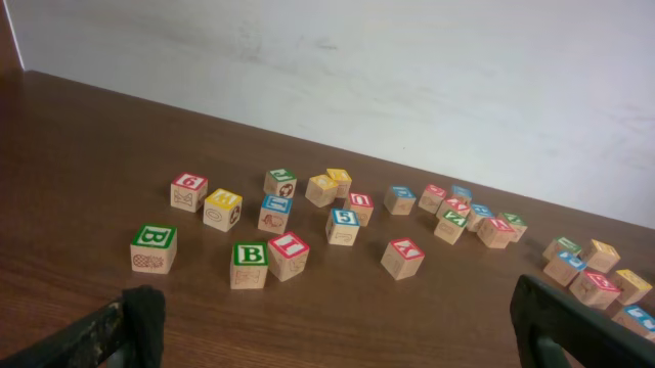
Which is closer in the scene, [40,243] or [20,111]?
[40,243]

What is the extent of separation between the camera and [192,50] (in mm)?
560

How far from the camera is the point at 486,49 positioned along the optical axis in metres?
0.53

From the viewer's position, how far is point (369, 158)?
0.62 m

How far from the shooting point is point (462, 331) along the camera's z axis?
12.64 inches

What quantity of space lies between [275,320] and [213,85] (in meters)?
0.45

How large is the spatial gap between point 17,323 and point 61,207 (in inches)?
5.34

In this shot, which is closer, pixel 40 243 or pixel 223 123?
pixel 40 243

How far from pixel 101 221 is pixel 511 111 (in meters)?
0.62

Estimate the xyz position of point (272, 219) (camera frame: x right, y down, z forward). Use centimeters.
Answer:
(-6.1, 3.8, 36.9)

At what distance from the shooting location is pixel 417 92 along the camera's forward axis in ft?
1.87

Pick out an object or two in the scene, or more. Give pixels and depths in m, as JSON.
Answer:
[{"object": "white wall", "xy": [410, 83], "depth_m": 0.563}]

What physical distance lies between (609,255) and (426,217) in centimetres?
25.8

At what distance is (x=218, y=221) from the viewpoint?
0.35 metres

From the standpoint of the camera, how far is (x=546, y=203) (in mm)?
651

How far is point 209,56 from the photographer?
563mm

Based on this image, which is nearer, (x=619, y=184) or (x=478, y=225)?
(x=478, y=225)

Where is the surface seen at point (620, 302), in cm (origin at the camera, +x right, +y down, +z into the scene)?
(37.9, 15.2, 42.6)
